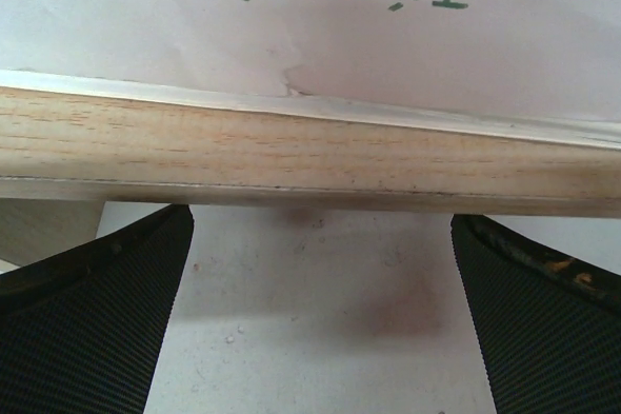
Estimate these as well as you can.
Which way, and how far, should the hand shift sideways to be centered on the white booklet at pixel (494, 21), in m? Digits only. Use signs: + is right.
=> 0.038
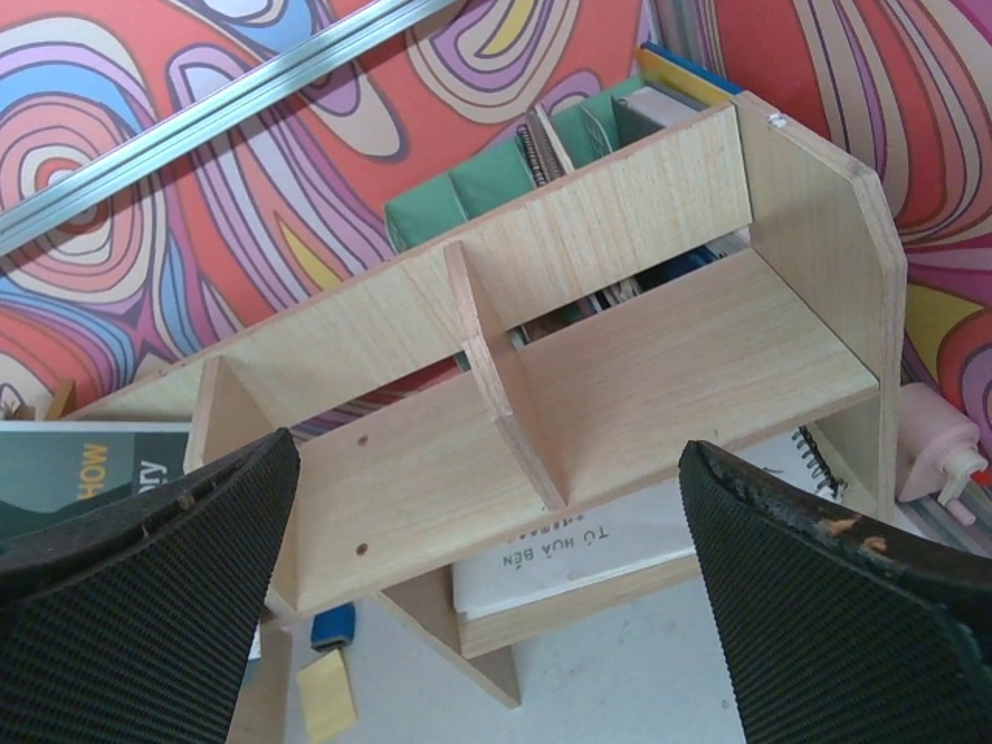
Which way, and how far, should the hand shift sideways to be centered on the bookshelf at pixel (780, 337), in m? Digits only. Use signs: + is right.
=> 0.173
